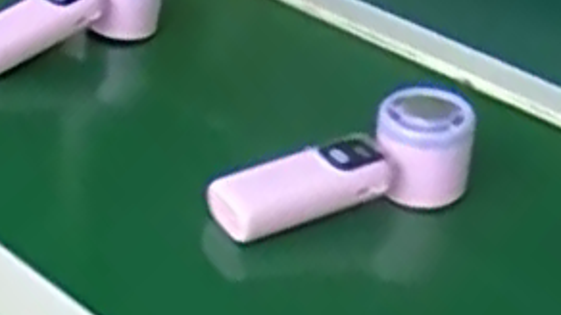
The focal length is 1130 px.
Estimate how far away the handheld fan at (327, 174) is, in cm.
66.9
